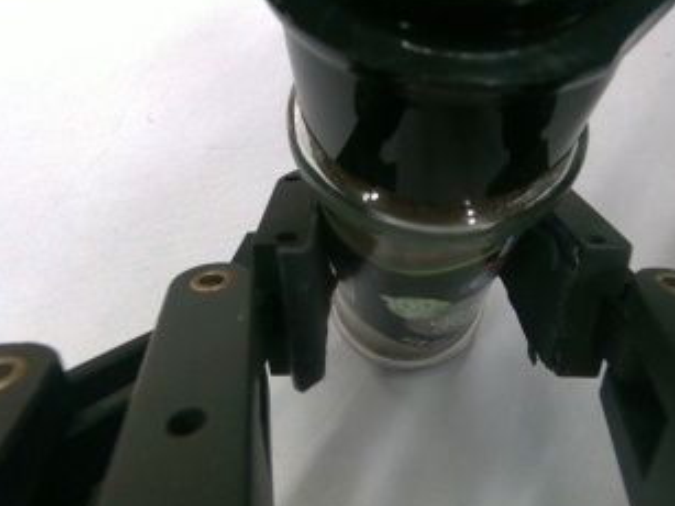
Query: Let me know the depth of the spot at column 489, row 265.
Result: That's 6.9 cm.
Query: the spot at column 660, row 146 further from lens than the spot at column 546, row 496
(Y/N)
Result: Y
Query: what is distance of the spot at column 25, row 203 to the camera
Result: 16.0 cm, roughly.
Query: From where this photo was taken, how far away is the spot at column 656, row 216?
Result: The depth is 14.1 cm.
